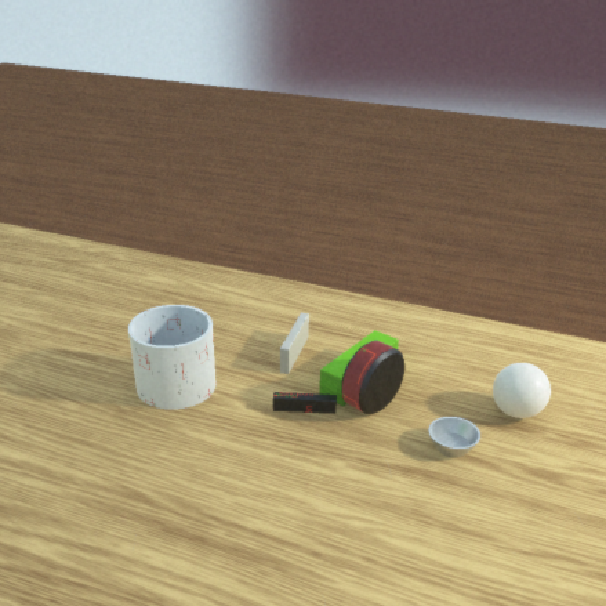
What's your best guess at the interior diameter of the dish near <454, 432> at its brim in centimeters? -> 5.2 cm.
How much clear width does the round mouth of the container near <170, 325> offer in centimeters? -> 9.3 cm.
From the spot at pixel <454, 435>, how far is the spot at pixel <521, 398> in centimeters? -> 8.7 cm.
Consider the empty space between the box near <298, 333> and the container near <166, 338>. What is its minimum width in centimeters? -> 8.5 cm.
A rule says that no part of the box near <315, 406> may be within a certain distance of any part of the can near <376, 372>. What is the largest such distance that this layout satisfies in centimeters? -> 0.9 cm.
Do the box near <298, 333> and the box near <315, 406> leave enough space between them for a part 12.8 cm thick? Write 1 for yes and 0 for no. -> 0
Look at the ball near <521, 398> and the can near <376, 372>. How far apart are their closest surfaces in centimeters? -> 10.6 cm.
